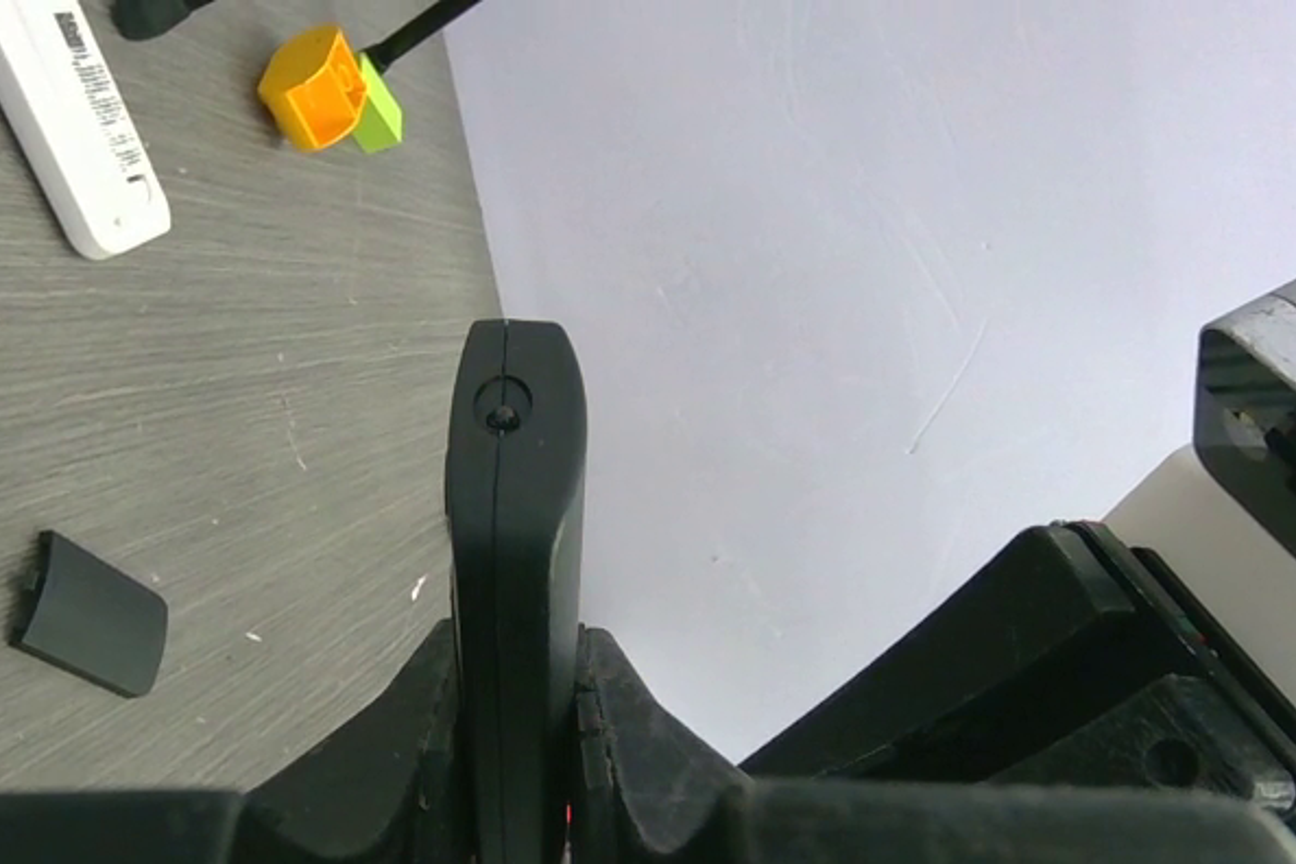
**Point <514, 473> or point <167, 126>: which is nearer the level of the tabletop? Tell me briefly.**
Of point <514, 473> and point <167, 126>, point <167, 126> is lower.

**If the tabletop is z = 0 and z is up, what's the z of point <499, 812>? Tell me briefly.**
Point <499, 812> is 0.19 m above the tabletop.

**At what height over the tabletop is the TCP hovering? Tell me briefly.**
The fingertips are 0.18 m off the tabletop.

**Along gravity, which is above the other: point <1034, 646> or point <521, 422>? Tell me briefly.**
The one that's higher is point <1034, 646>.

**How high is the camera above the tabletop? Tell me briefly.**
The lens's height over the tabletop is 0.23 m.

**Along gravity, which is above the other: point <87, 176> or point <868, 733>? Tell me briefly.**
Of point <87, 176> and point <868, 733>, point <868, 733> is higher.

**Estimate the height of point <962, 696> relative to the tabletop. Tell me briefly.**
Relative to the tabletop, the height of point <962, 696> is 0.25 m.

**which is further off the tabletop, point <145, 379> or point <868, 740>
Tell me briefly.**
Of point <145, 379> and point <868, 740>, point <868, 740> is higher.

